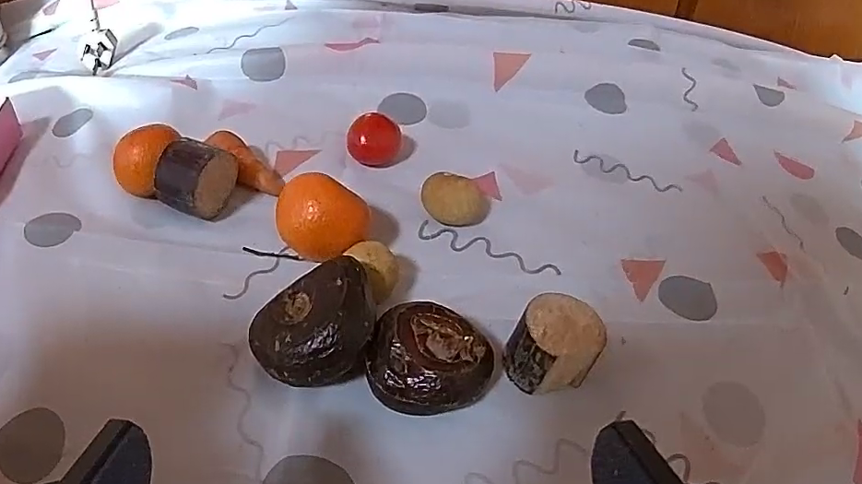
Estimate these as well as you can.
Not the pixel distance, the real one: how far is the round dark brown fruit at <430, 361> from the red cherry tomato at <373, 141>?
Approximately 145 millimeters.
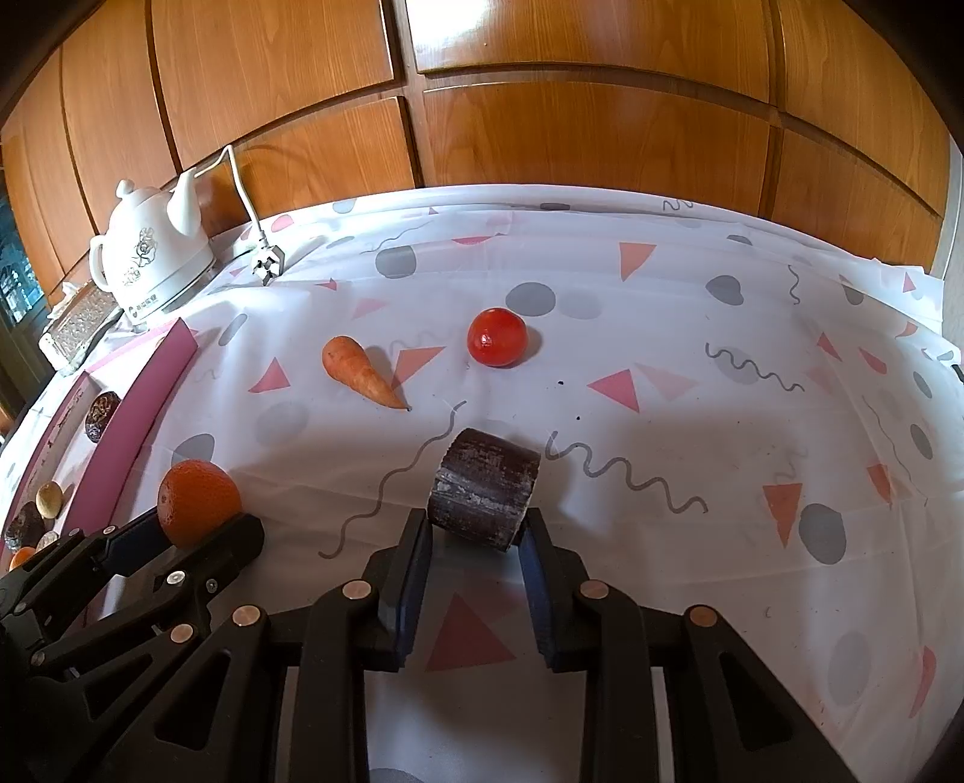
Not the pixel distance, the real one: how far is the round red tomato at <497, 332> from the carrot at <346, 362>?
Approximately 73 millimeters.
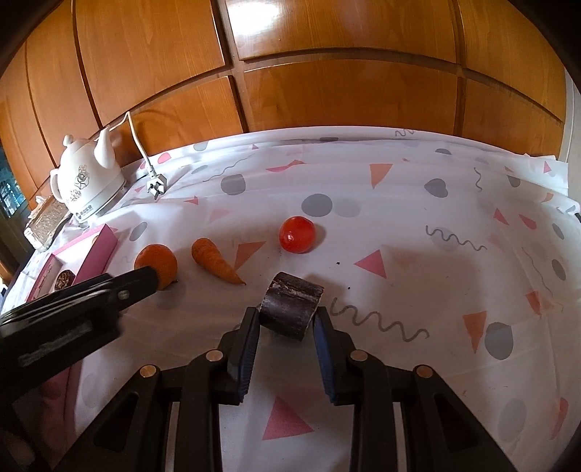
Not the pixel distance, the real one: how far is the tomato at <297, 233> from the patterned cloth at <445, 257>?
Approximately 125 millimeters.
